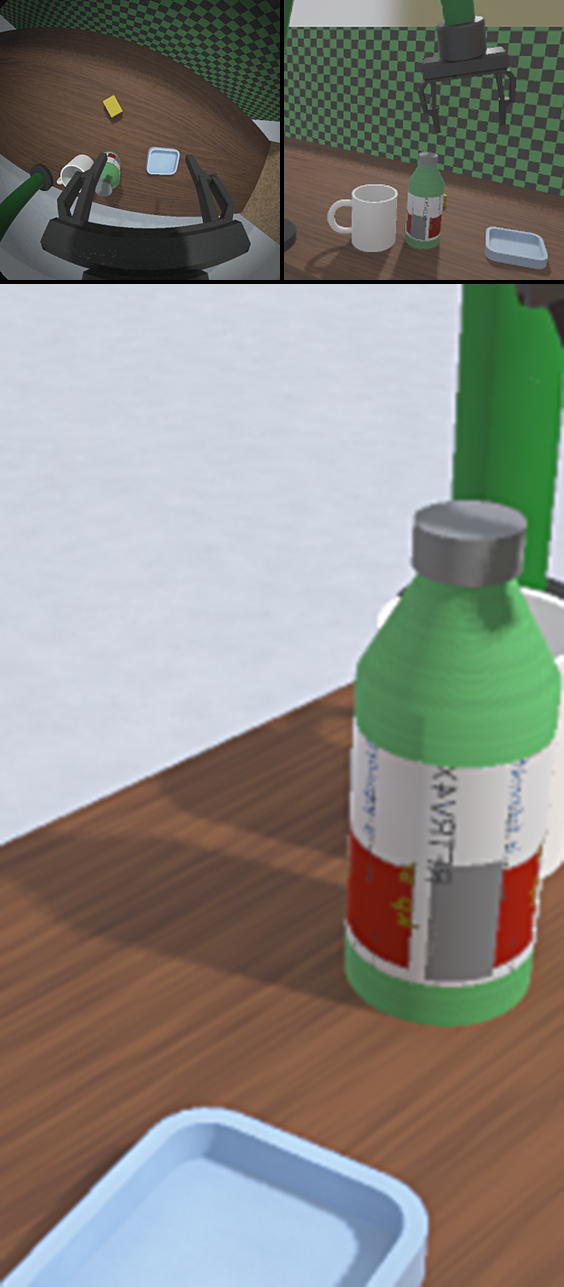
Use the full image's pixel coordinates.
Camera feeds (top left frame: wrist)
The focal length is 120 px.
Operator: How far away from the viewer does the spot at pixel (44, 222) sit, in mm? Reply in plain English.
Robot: Seen from the camera, the spot at pixel (44, 222) lies at a depth of 952 millimeters.
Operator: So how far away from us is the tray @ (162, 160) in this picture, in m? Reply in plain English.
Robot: Seen from the camera, the tray @ (162, 160) lies at a depth of 0.354 meters.
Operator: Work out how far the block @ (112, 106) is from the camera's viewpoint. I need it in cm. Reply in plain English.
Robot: The block @ (112, 106) has a depth from the camera of 29.0 centimeters.
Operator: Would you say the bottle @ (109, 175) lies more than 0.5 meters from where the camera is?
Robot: no
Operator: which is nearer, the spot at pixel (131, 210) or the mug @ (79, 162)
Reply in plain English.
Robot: Between the spot at pixel (131, 210) and the mug @ (79, 162), the lens is nearest to the mug @ (79, 162).
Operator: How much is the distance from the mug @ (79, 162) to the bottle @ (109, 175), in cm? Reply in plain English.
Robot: The direct distance between the mug @ (79, 162) and the bottle @ (109, 175) works out to 9.8 centimeters.
